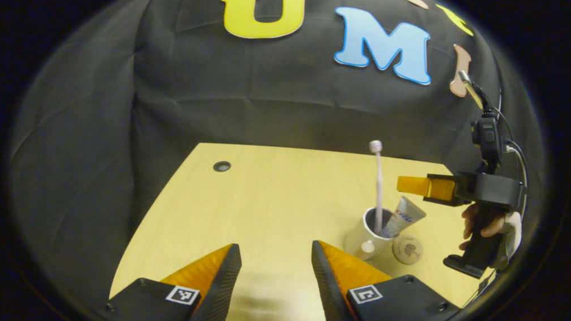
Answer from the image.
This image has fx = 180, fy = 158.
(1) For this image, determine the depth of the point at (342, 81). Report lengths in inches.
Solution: I'd estimate 20.5in.
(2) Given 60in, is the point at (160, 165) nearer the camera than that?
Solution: yes
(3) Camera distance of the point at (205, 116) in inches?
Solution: Maybe 23.0in.
